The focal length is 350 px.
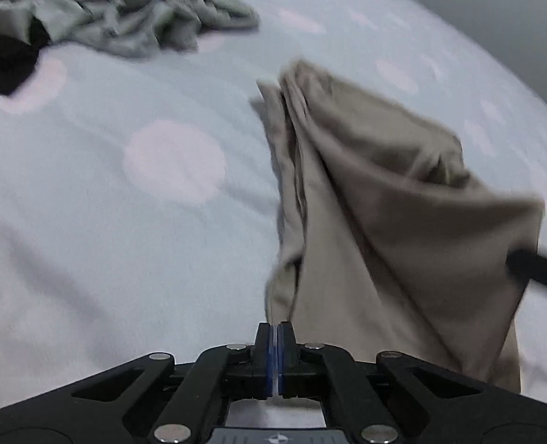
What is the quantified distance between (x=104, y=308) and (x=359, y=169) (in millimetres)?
152

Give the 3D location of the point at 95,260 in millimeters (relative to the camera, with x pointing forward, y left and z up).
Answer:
(159, 91, -19)

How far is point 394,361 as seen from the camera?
8.3 centimetres

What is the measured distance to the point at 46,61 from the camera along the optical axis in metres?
0.227

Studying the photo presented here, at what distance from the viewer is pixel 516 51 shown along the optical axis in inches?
46.09

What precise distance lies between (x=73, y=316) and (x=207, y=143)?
0.460 feet

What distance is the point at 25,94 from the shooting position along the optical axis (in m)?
0.202

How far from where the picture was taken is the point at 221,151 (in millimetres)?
229

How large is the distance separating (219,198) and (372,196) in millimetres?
89

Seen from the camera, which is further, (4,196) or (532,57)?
(532,57)

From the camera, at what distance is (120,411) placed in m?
0.059

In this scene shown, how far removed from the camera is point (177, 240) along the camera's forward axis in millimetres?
183

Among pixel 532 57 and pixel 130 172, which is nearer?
pixel 130 172

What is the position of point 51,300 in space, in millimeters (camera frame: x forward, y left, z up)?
(140, 108, -36)

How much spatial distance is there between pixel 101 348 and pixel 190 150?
136 millimetres

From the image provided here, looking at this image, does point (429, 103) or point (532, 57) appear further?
point (532, 57)

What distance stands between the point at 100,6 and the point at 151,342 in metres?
0.292

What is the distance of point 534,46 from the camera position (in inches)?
43.93

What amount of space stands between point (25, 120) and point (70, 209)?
0.092 metres

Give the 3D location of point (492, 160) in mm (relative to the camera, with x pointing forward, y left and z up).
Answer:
(387, -285, 86)

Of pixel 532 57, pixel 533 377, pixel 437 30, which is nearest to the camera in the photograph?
pixel 533 377

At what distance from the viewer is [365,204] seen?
7.32 inches

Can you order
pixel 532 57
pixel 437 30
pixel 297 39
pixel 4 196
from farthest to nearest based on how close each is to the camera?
pixel 532 57 → pixel 437 30 → pixel 297 39 → pixel 4 196
